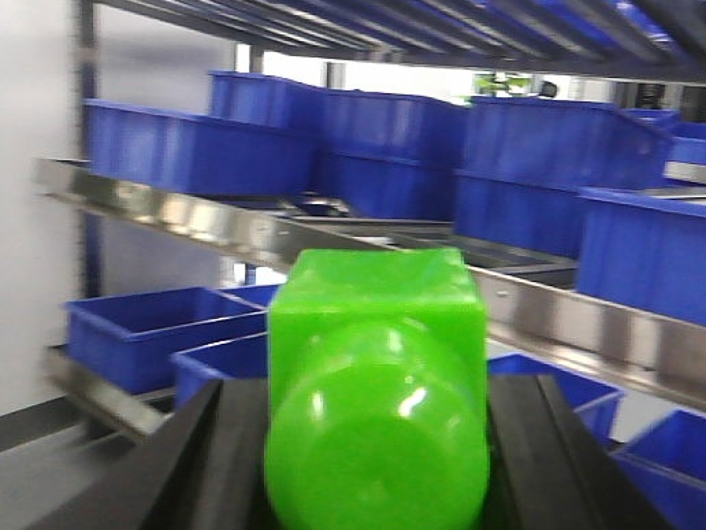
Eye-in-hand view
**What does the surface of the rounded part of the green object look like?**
It looks smooth and glossy, with bright white reflections on it.

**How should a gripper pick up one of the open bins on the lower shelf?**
Grip it firmly by the rim or opposite sides and keep it level so anything inside doesn't spill.

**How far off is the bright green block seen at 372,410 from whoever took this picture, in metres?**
0.09 m

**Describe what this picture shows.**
A shiny green object with a squarish top and a rounded front is in the foreground between dark gripper-like parts, with blue plastic bins on metal shelving behind it.

